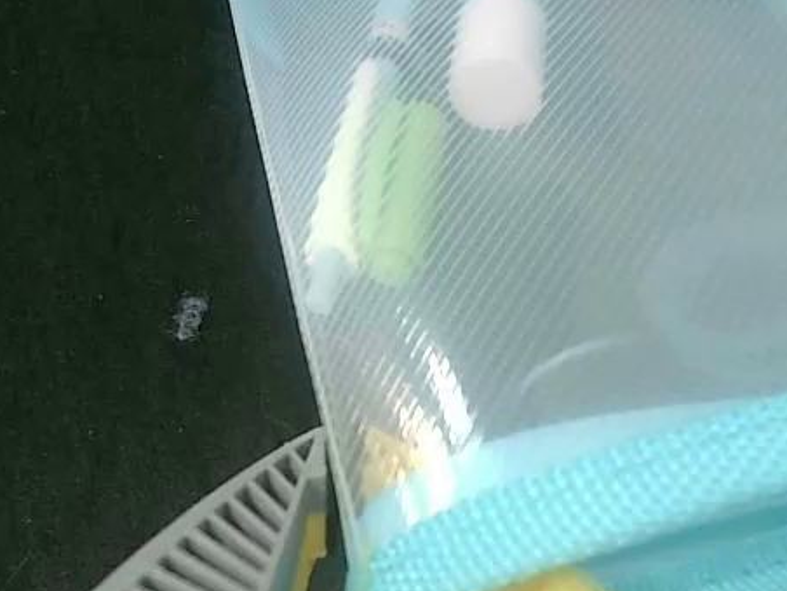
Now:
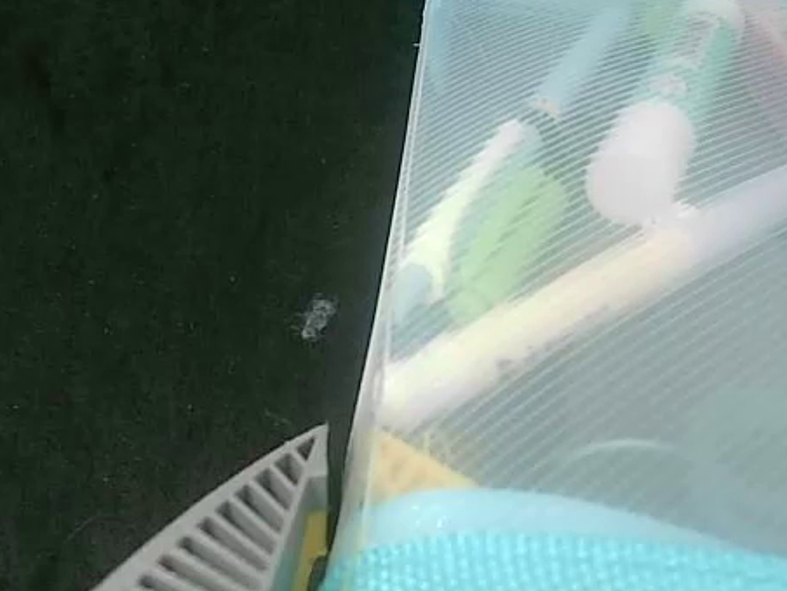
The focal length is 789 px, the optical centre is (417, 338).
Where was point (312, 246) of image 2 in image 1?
[171, 245]
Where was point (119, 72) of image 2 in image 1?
out of view
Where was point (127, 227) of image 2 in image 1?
out of view
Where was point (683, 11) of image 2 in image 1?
out of view
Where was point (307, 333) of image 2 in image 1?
[183, 335]
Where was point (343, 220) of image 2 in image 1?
[196, 212]
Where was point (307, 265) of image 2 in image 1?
[171, 266]
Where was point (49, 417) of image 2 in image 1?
out of view
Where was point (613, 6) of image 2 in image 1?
out of view
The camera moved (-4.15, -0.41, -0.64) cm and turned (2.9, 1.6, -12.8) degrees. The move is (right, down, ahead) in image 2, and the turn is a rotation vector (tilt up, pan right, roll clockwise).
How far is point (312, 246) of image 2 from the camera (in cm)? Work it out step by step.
Match in image 1: (171, 245)
Lens distortion: small
Corrected for the turn = (171, 245) rotated by (-2.9, -1.6, 12.8) degrees = (171, 230)
Disparity in x = 171 - 312 = -141 px
Pixels from centre = 171 - 417 = -246 px
Depth = (focal length * move right - pixels from centre * move ahead) / disparity = (789 * (-4.15) - (-246) * (-0.64)) / (-141) = (-3274.35 - 157.44) / (-141) = -3431.79 / (-141) = 24.3 cm
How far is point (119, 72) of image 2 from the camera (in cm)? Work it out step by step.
Match in image 1: out of view, so can't triangulate
Depth ~ 24.2 cm
